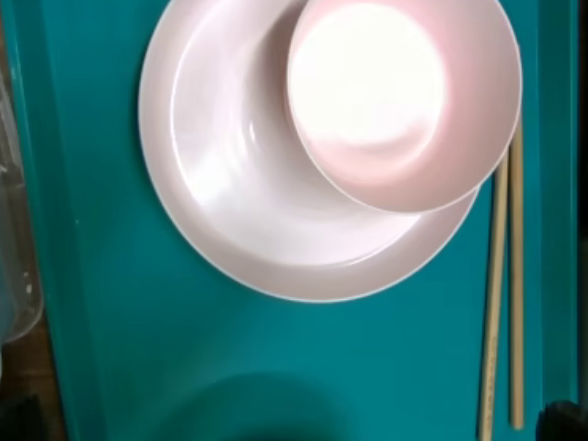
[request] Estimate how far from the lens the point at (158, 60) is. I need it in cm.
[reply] approximately 24.4 centimeters
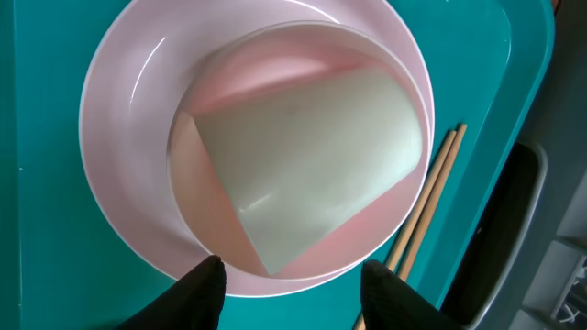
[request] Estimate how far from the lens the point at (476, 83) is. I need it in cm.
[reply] approximately 19.3 centimeters
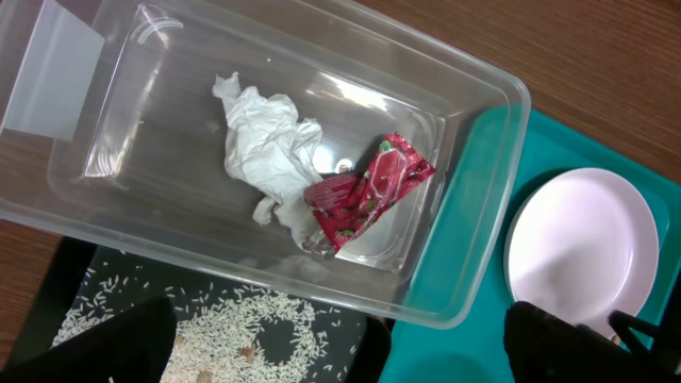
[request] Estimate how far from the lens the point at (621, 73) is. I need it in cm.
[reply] approximately 39.0 centimeters
